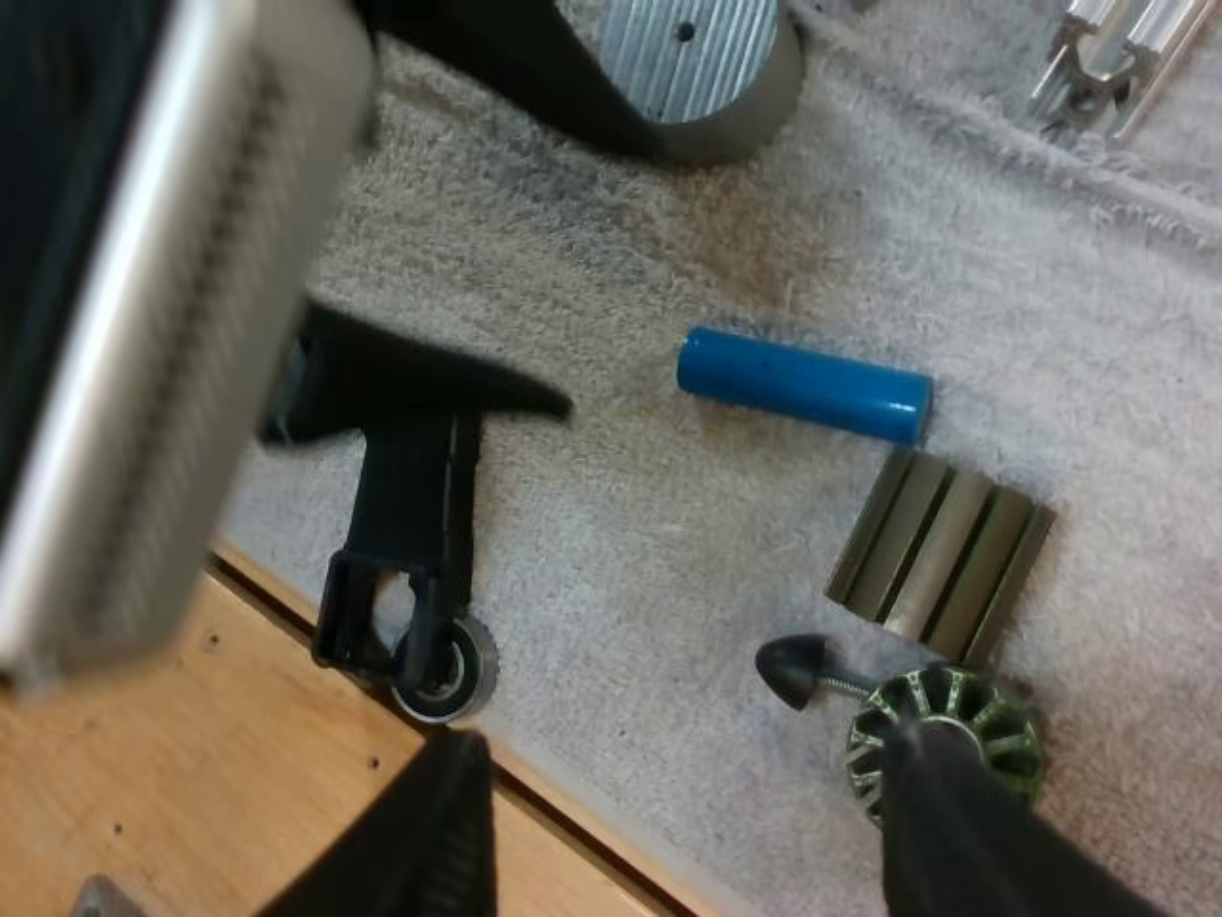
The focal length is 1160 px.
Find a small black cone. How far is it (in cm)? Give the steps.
Location: (787, 663)
Opposite edges: (756, 657), (818, 675)
Apparent span = √((818 - 756)² + (675 - 657)²) = 65 px
Actual span ≈ 1.6 cm
Distance from the camera = focal length · actual span / apparent span = 1160 · 1.6 / 65 = 28.6 cm
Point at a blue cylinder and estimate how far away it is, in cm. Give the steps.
Location: (867, 400)
Opposite edges: (681, 354), (928, 413)
Apparent span = √((928 - 681)² + (413 - 354)²) = 254 px
Actual span ≈ 6.6 cm
Distance from the camera = focal length · actual span / apparent span = 1160 · 6.6 / 254 = 30.1 cm
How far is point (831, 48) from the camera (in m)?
0.32
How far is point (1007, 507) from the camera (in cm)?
26.4
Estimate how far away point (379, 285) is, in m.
0.36
